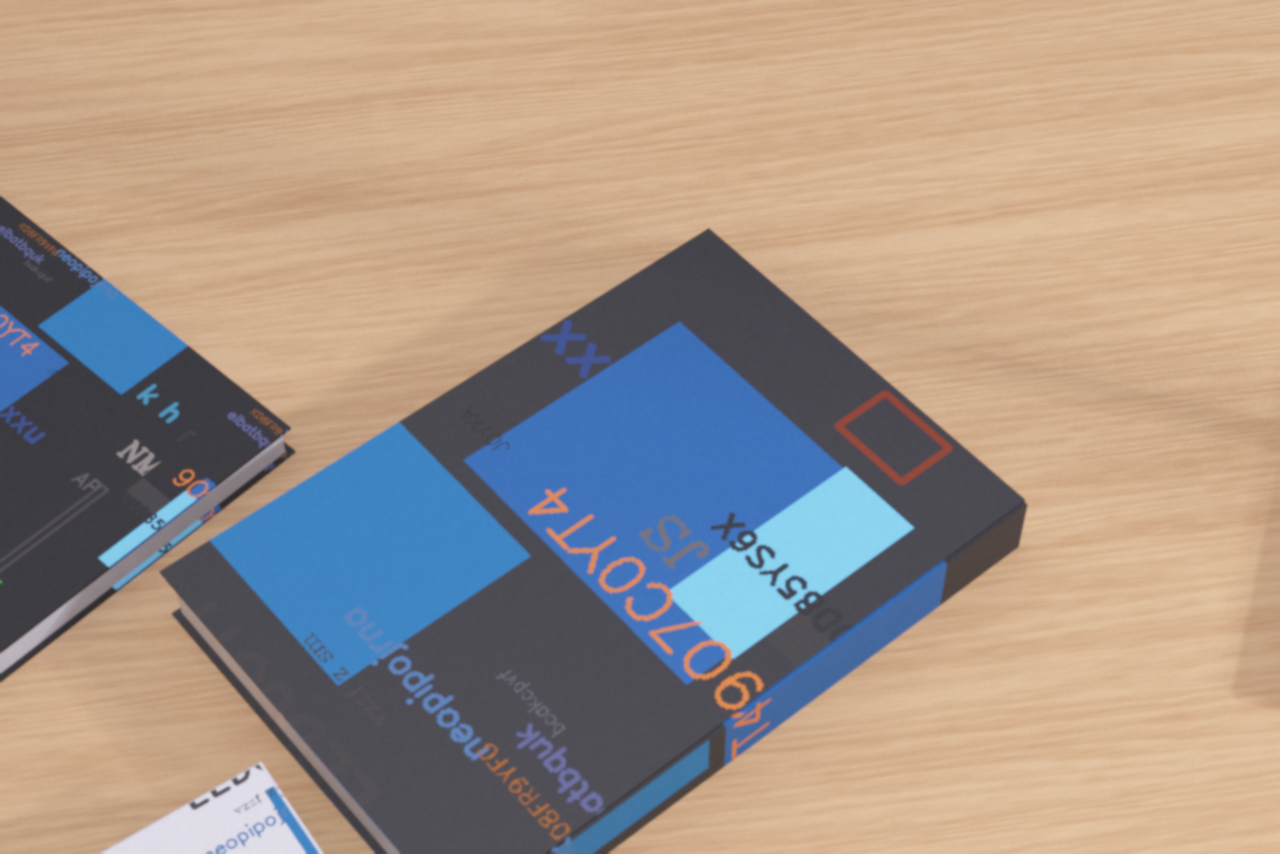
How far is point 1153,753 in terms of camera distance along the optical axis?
543 mm

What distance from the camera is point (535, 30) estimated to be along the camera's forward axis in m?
0.696

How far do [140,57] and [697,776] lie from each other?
0.958ft

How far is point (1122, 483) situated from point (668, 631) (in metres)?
0.129

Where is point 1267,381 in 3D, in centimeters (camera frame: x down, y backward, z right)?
(-1.2, -61.1, 16.4)

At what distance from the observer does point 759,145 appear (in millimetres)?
666

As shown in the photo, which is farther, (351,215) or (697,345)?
(351,215)

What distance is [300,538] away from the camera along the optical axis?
22.01 inches

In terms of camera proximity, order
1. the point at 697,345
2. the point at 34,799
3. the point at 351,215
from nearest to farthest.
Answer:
the point at 34,799 < the point at 697,345 < the point at 351,215

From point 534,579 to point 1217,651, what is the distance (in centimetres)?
16.4

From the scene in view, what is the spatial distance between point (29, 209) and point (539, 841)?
0.255m

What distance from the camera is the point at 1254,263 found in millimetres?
637

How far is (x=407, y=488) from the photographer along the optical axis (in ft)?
1.864

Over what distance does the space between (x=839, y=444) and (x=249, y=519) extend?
14.4 centimetres

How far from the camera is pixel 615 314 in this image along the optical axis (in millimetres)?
602

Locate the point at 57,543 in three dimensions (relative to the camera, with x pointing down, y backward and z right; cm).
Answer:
(2.8, -56.8, -14.1)

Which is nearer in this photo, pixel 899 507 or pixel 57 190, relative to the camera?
pixel 899 507

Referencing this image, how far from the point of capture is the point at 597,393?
586mm

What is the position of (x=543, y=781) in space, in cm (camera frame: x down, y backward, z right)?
(7.8, -51.8, -2.1)

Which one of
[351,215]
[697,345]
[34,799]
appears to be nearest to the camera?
[34,799]

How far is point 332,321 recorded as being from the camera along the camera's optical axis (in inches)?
24.64

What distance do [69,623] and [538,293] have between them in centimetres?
15.3
